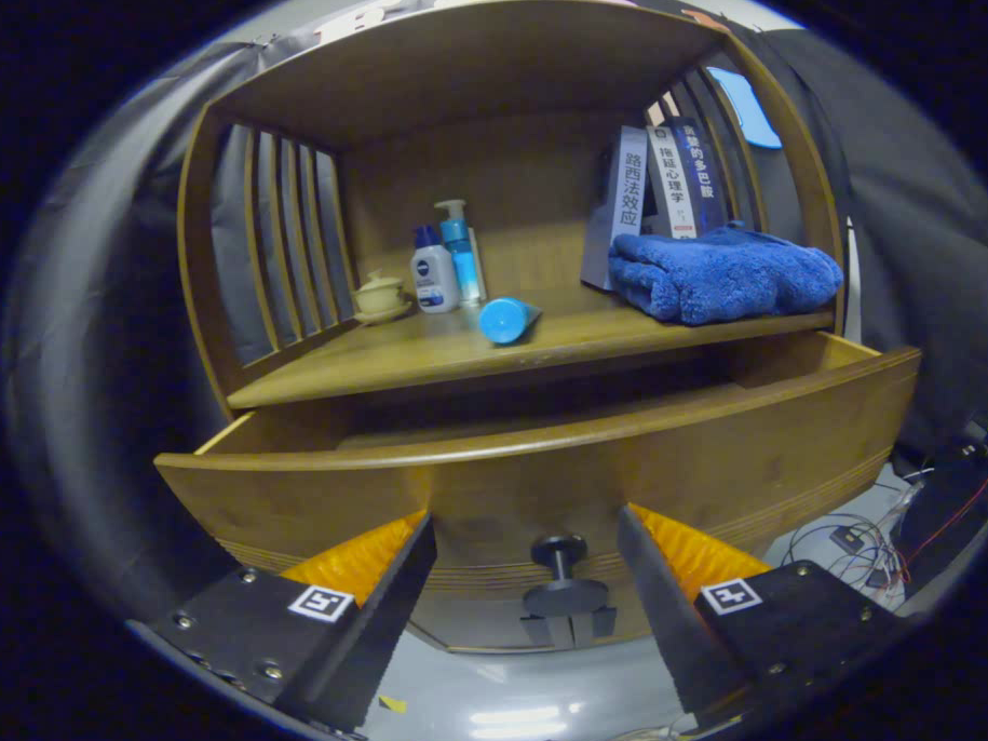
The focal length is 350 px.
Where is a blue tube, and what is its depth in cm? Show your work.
Pixel: (508, 320)
Endpoints: (481, 310), (530, 332)
Size in the image = √((530 − 481)² + (332 − 310)²) = 54 px
Physical size ≈ 3.7 cm
Distance = focal length × physical size / size in the image = 350 × 3.7 / 54 = 24.0 cm
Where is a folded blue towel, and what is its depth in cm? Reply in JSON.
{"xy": [723, 271], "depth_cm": 19.3}
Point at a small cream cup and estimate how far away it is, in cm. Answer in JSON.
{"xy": [381, 296], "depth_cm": 44.6}
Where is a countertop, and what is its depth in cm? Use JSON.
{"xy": [434, 356], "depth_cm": 24.5}
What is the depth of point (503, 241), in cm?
50.9
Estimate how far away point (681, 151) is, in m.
0.31
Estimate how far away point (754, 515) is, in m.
0.15
